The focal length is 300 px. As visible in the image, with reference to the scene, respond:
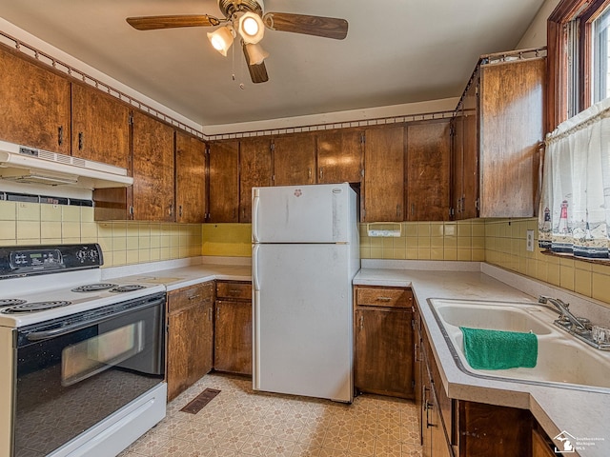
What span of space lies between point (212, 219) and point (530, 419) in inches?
106

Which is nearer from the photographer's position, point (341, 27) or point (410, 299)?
point (341, 27)

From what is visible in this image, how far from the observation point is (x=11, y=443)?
4.14 ft

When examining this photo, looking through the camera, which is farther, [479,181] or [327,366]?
[327,366]

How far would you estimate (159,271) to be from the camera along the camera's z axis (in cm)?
271

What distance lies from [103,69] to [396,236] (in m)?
2.68

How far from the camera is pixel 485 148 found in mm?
1534

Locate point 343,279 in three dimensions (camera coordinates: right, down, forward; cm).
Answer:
(28, 37, 217)

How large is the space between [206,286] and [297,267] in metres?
0.84

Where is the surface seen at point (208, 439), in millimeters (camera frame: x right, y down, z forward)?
(-592, 1291, 1839)

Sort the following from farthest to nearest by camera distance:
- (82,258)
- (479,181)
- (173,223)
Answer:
(173,223) > (82,258) > (479,181)

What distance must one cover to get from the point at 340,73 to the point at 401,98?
712mm

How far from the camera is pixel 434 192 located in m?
2.44

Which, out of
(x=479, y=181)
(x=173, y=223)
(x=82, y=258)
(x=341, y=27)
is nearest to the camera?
(x=341, y=27)

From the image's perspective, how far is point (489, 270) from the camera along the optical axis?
7.95 ft

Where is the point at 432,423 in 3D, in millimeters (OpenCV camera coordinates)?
(530, 812, 1253)

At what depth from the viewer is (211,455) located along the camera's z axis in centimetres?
171

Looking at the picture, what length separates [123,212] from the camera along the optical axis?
83.7 inches

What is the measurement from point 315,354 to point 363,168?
1.54m

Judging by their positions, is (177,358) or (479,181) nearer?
(479,181)

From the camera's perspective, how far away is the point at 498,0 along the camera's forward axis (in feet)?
4.90

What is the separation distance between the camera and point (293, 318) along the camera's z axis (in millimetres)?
2250

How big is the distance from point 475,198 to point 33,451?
7.96 ft
